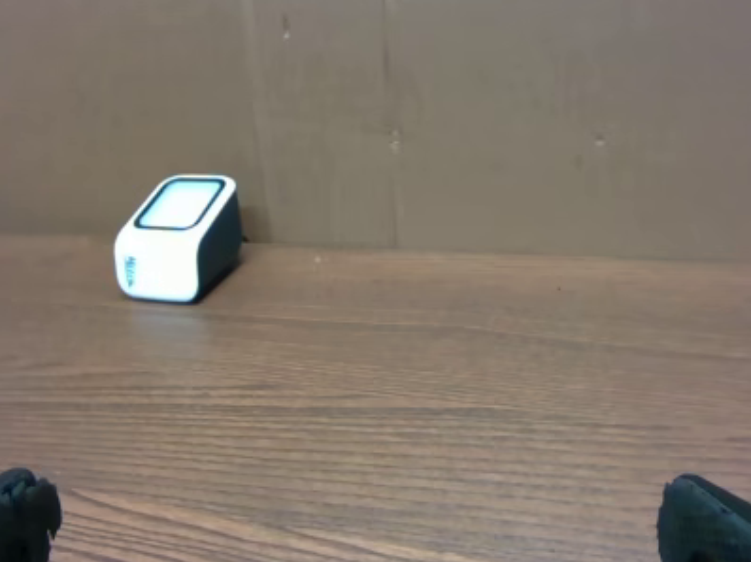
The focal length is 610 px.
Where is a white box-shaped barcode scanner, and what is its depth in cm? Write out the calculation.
Location: (178, 242)
Opposite edges: (117, 238), (240, 238)
Size in the image = 240 - 117 = 123 px
Actual size ≈ 11.6 cm
Depth = focal length × actual size / size in the image = 610 × 11.6 / 123 = 57.5 cm
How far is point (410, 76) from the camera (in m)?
0.578
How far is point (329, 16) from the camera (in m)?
0.574
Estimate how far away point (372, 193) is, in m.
0.640
